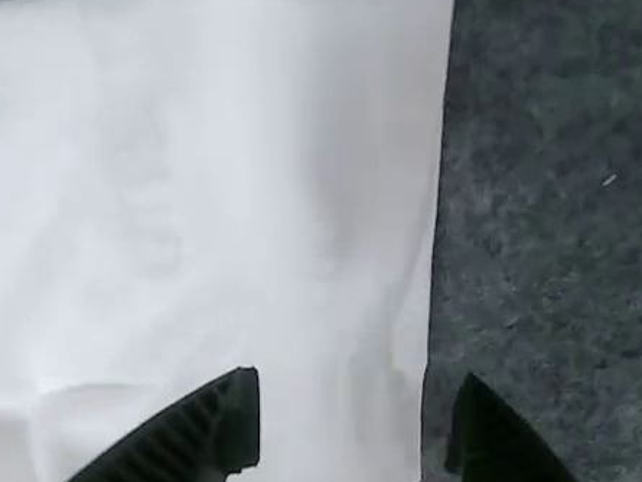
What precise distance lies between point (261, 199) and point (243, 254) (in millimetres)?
15

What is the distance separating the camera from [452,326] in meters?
0.173

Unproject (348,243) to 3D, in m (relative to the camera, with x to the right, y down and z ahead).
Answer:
(0.007, 0.001, 0.166)

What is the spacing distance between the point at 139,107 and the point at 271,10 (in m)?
0.038

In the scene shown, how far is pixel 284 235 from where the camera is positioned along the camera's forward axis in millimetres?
165

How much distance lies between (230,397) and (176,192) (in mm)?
62

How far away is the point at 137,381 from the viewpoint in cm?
17.7

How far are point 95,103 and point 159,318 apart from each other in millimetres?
57

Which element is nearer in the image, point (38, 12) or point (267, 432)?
point (38, 12)

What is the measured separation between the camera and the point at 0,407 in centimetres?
18.0

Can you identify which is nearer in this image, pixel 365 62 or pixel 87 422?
pixel 365 62

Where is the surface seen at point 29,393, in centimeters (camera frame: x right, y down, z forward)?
(-8.2, 4.3, 17.8)

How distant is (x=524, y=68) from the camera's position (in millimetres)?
154

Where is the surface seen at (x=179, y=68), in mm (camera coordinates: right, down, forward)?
(-33, -40, 153)

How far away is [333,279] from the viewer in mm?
169

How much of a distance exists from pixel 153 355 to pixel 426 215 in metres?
0.082

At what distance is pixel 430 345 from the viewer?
0.175 meters

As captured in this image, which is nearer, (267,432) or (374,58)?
(374,58)

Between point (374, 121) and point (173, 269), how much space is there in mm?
63

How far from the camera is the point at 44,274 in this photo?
0.168 metres

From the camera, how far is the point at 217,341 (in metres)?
0.174
